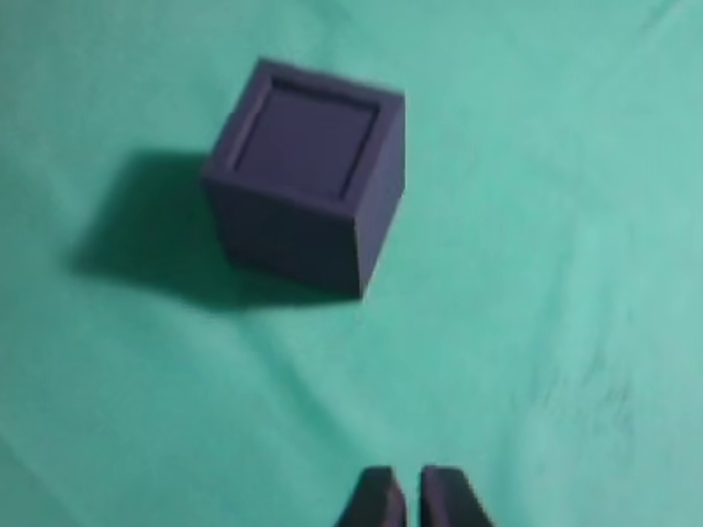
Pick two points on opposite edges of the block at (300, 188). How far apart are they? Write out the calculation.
True size: about 10.9 cm
Edges: (275, 274), (335, 76)
Apparent size = sqrt((335 - 275)^2 + (274 - 76)^2) = 207 px
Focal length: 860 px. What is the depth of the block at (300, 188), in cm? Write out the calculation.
Depth = focal length * true size / apparent size = 860 * 10.9 / 207 = 45.3 cm
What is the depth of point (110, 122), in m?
0.528
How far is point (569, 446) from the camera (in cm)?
43.5
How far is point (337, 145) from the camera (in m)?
0.424
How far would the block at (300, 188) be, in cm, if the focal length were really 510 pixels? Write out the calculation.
Depth = focal length * true size / apparent size = 510 * 10.9 / 207 = 26.9 cm
